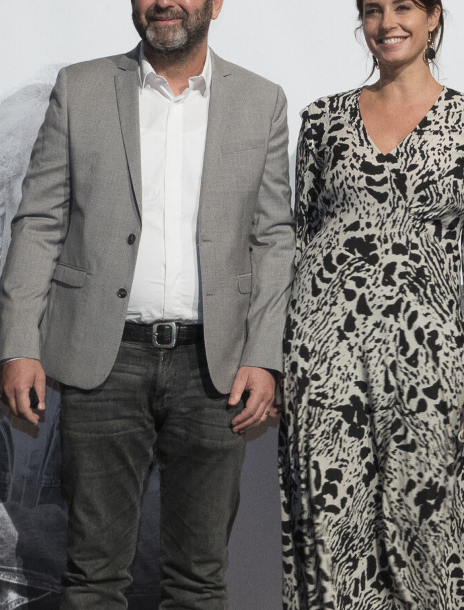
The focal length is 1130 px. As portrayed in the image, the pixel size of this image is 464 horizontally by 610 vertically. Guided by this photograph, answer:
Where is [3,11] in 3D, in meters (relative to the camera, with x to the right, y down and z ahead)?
(-0.60, -0.77, 3.04)

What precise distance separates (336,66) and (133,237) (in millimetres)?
885

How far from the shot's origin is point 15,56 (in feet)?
9.99

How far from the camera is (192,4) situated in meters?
2.57

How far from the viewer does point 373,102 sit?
8.60 ft

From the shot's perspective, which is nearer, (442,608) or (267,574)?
(442,608)

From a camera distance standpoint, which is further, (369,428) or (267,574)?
(267,574)

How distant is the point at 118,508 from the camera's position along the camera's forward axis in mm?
2591

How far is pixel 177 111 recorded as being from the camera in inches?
103

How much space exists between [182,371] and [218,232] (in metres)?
0.33

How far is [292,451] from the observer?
2515 millimetres

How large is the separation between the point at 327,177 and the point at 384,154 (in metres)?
0.14

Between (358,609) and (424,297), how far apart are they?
713 mm

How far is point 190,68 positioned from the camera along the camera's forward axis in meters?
2.64

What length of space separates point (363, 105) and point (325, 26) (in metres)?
0.53

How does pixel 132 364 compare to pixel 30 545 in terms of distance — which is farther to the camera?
pixel 30 545

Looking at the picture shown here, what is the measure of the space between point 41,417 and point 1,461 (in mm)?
188

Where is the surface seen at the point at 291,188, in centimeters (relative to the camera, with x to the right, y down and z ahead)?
(16, -32, 309)

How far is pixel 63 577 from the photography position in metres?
2.59

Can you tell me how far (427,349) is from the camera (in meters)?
2.46

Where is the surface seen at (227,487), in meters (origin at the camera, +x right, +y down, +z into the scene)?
(-0.01, 0.42, 2.60)
